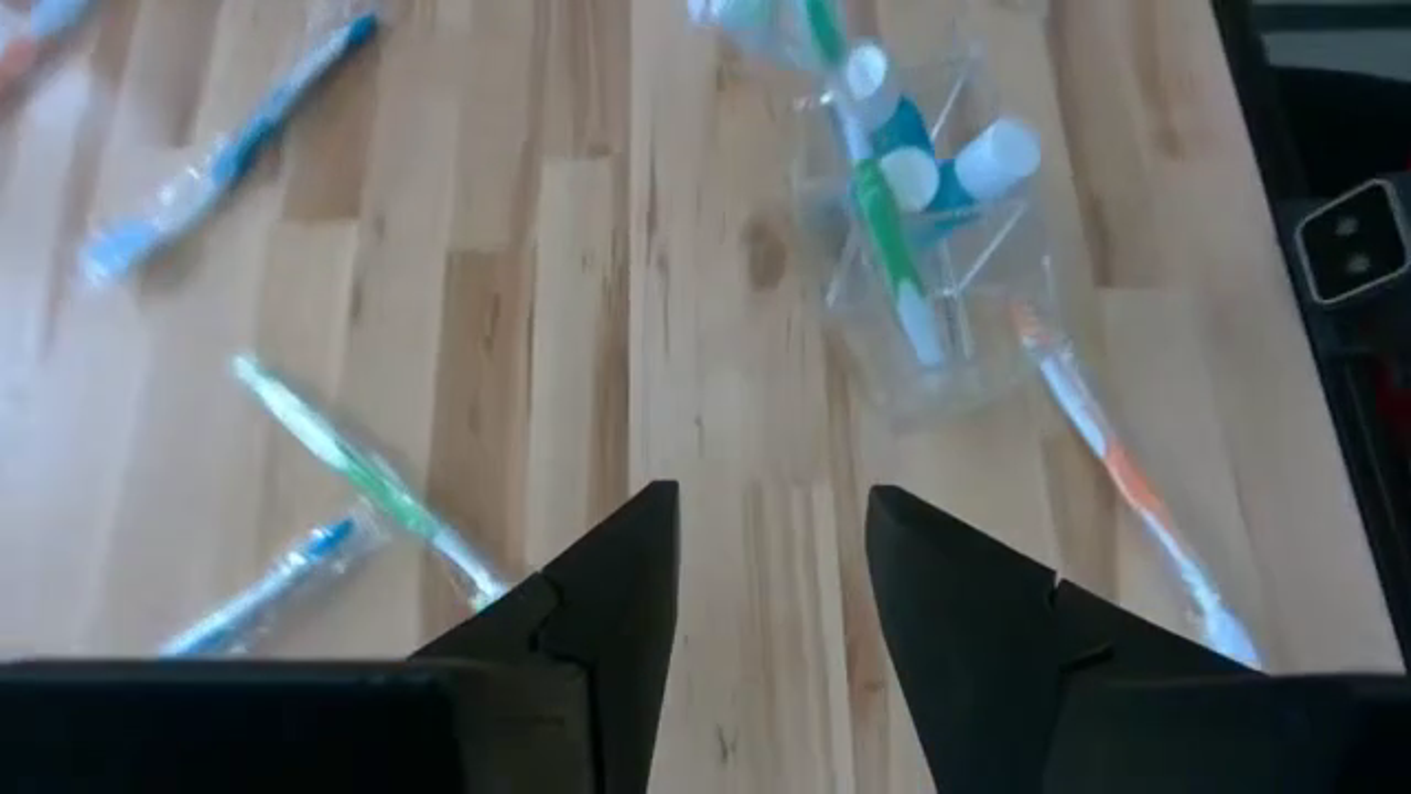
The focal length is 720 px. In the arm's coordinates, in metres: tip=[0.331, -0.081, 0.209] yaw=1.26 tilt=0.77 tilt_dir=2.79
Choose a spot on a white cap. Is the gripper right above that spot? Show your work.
White cap: pixel (997, 162)
Spot straight below the gripper: (721, 649)
Gap right in the image ≈ 0.091 m
Gap up in the image ≈ 0.148 m
Image right, in the arm's axes = (cos(yaw), sin(yaw)) = (cos(1.26), sin(1.26)) = (0.306, 0.952)
Image up, in the arm's axes = (-sin(yaw), cos(yaw)) = (-0.952, 0.306)
Move = gap right * image right + gap up * image up = 0.091 * (0.306, 0.952) + 0.148 * (-0.952, 0.306) = (-0.113, 0.132) m
New position = tip + move = (0.331, -0.081) + (-0.113, 0.132) = (0.218, 0.051) m
Distance to move = sqrt((-0.113)^2 + 0.132^2) = 0.174 m
Lined up (within 0.02 m)? 0.174 >= 0.02, so no
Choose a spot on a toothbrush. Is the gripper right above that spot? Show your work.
Toothbrush: pixel (135, 239)
Spot straight below the gripper: (721, 649)
Gap right in the image ≈ -0.276 m
Gap up in the image ≈ 0.179 m
Image right, in the arm's axes = (cos(yaw), sin(yaw)) = (cos(1.26), sin(1.26)) = (0.306, 0.952)
Image up, in the arm's axes = (-sin(yaw), cos(yaw)) = (-0.952, 0.306)
Move = gap right * image right + gap up * image up = -0.276 * (0.306, 0.952) + 0.179 * (-0.952, 0.306) = (-0.255, -0.208) m
New position = tip + move = (0.331, -0.081) + (-0.255, -0.208) = (0.076, -0.289) m
Distance to move = sqrt((-0.255)^2 + (-0.208)^2) = 0.329 m
Lined up (within 0.02 m)? 0.329 >= 0.02, so no
